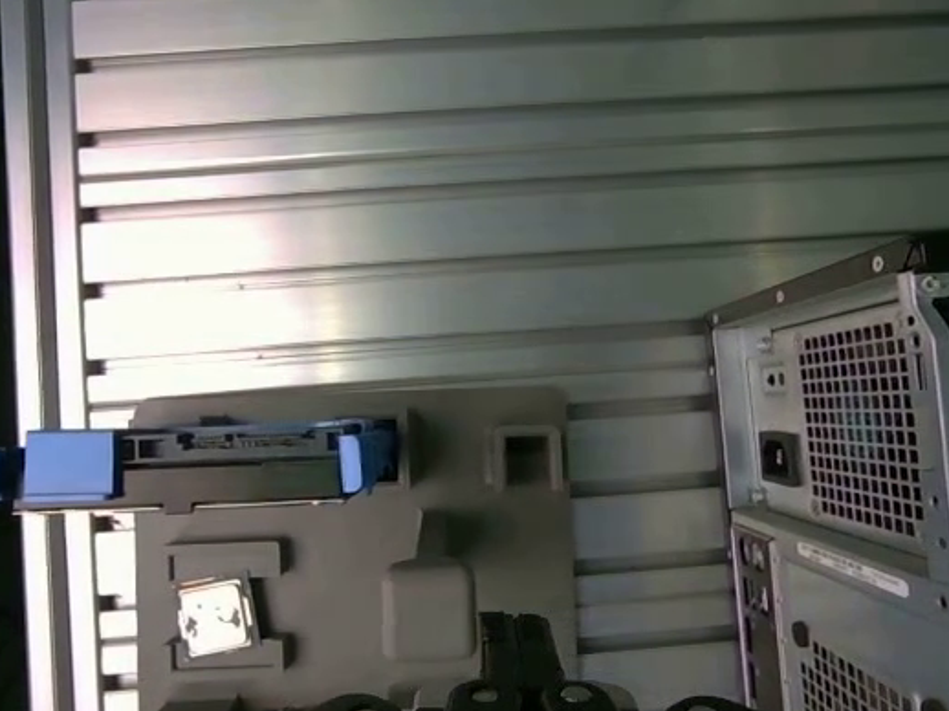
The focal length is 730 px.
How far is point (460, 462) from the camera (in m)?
0.365
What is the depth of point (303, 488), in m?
0.215
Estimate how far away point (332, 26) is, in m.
0.381
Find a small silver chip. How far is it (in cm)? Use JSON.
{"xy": [217, 625], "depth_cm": 34.4}
